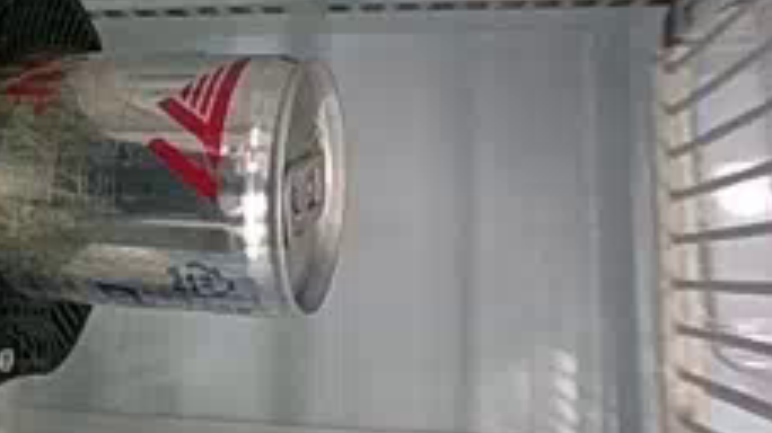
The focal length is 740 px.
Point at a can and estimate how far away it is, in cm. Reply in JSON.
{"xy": [130, 177], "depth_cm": 12.9}
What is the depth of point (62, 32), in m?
0.167
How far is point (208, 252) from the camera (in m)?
0.128
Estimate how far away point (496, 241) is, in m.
0.319
